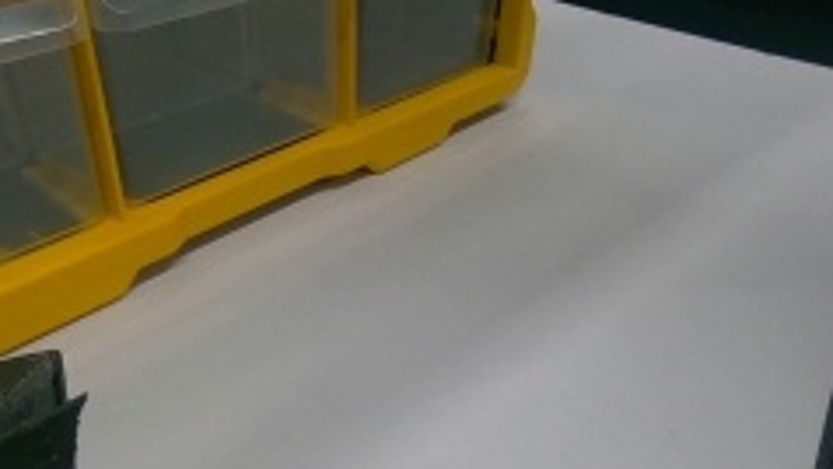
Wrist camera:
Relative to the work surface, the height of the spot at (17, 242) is 29mm.
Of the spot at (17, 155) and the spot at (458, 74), the spot at (17, 155) is higher.
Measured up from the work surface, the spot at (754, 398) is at 0mm.
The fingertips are 93mm off the work surface.
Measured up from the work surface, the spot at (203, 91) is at 59mm.
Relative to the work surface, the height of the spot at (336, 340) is 0mm.
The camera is 170mm above the work surface.
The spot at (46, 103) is 72mm above the work surface.
